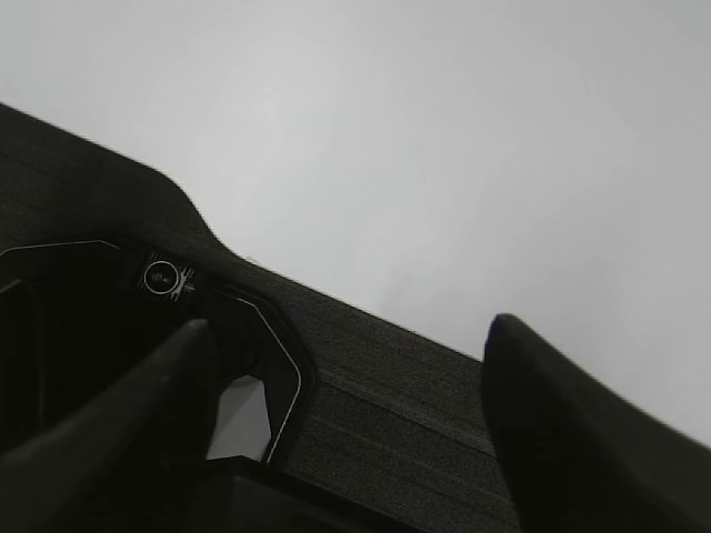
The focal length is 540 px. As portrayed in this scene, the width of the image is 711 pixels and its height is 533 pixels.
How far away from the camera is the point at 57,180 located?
3.104ft

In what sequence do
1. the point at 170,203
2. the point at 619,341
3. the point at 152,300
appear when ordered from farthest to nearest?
the point at 170,203 → the point at 152,300 → the point at 619,341

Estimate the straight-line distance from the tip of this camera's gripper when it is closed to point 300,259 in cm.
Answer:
15.5

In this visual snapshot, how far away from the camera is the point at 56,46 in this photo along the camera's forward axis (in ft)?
0.907

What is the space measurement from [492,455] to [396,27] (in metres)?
0.842

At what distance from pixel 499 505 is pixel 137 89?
3.013 ft

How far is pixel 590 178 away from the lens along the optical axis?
0.277 metres

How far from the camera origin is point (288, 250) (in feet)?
0.893

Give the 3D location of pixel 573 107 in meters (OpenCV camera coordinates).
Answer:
(0.110, -0.071, 0.279)

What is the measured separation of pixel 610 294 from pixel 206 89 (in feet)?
0.745

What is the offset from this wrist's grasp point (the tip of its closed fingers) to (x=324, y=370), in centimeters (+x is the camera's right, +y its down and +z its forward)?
(-5.6, 19.1, 82.7)

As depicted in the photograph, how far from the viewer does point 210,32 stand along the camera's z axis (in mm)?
278

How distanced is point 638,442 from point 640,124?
0.247m

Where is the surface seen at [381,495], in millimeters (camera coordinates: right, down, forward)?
(41, 427, 937)

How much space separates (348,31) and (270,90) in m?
0.050

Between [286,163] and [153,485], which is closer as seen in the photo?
[153,485]

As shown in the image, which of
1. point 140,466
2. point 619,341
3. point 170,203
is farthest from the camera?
point 170,203

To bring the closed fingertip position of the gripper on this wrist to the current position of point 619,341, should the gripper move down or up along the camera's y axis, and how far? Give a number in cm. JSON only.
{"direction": "down", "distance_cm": 2.2}

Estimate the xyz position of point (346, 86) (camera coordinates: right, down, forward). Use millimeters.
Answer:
(-6, -81, 277)

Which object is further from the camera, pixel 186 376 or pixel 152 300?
pixel 152 300

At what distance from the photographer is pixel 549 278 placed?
27.3 centimetres

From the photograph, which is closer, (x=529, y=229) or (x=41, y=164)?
(x=529, y=229)

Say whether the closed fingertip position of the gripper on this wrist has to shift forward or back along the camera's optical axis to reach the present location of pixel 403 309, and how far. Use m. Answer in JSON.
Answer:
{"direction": "forward", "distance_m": 0.151}

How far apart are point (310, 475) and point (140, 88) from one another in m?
0.811

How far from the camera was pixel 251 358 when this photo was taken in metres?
0.829

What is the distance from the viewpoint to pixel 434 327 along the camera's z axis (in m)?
0.271

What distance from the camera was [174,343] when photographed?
105mm
